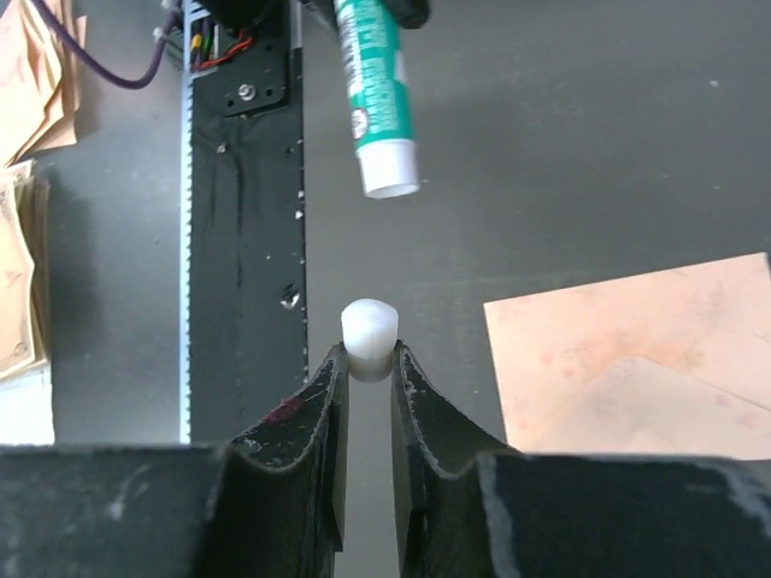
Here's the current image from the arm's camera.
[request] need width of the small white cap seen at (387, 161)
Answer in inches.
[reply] ~0.7 inches.
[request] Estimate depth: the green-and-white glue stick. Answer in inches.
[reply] ~5.7 inches.
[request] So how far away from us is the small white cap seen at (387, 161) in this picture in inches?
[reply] ~5.8 inches.
